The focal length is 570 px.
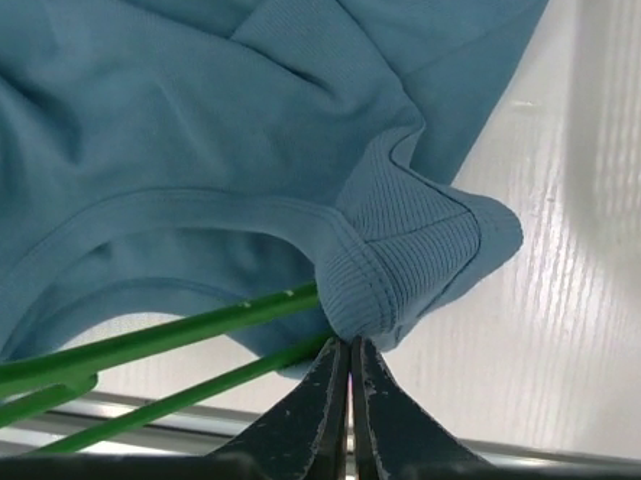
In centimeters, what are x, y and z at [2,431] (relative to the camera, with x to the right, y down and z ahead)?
(-18.8, 11.4, 34.1)

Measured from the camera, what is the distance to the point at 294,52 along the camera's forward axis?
0.810ft

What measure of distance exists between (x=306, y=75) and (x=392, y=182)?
10.3 cm

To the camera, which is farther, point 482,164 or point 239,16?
point 482,164

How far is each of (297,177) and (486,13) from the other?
10.7 cm

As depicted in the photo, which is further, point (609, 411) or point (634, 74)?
point (609, 411)

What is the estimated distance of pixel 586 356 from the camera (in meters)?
0.277

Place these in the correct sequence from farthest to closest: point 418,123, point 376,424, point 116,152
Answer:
point 116,152
point 418,123
point 376,424

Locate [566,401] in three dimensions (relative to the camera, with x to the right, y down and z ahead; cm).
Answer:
(12.8, 8.4, 28.2)

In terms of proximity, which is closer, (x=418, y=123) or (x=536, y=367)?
(x=418, y=123)

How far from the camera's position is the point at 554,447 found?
0.286m

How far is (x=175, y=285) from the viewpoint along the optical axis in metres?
0.288

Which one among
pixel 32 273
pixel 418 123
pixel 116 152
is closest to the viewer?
pixel 418 123

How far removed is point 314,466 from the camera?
0.069 m

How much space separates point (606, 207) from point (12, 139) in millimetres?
284

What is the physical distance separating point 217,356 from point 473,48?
0.203 meters

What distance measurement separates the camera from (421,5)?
0.230 metres

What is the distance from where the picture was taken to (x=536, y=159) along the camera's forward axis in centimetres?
26.9

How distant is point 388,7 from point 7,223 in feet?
0.686

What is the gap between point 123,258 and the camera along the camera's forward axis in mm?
295

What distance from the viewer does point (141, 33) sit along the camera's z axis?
25.0 centimetres

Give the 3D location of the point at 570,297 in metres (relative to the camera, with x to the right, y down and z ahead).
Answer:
(0.126, 0.029, 0.275)

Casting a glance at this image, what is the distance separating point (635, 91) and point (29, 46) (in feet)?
0.932
